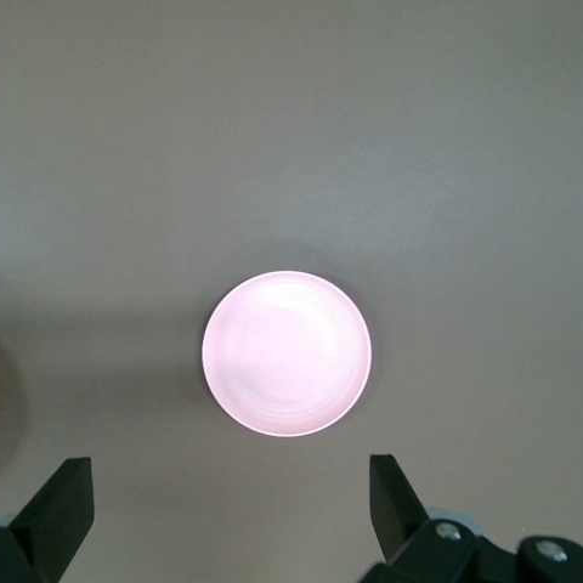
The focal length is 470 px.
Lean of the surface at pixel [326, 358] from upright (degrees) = 87
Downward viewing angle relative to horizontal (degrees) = 85
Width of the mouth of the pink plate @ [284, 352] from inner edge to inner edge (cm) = 18
